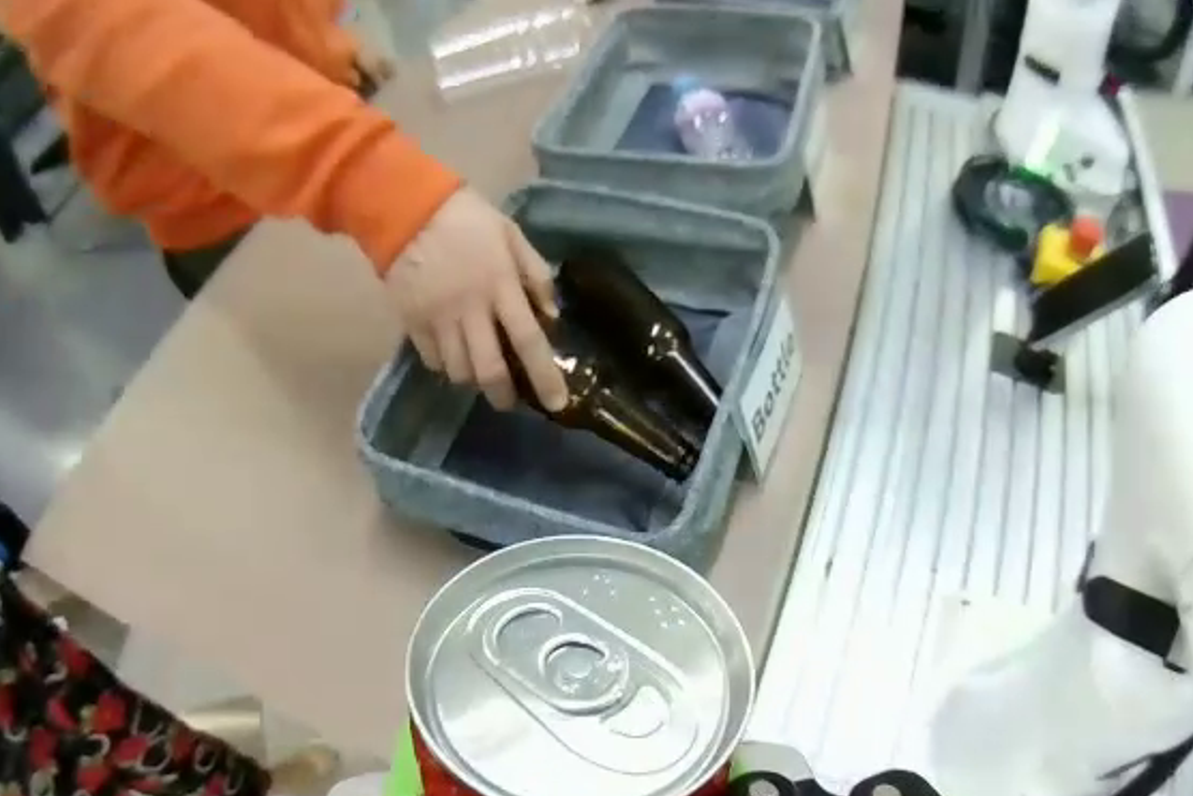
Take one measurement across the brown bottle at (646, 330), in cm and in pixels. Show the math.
True span ≈ 5.2 cm
Edges: (618, 360), (668, 309)
Span in the image = √((668 - 618)² + (360 - 309)²) = 71 px
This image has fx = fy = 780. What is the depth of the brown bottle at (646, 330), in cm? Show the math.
Depth = focal length × true span / span in the image = 780 × 5.2 / 71 = 57.1 cm
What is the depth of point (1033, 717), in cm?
40.2
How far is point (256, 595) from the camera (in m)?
0.536
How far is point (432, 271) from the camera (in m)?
0.447
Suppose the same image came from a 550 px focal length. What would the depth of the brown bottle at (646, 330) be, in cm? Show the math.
Depth = focal length × true span / span in the image = 550 × 5.2 / 71 = 40.3 cm
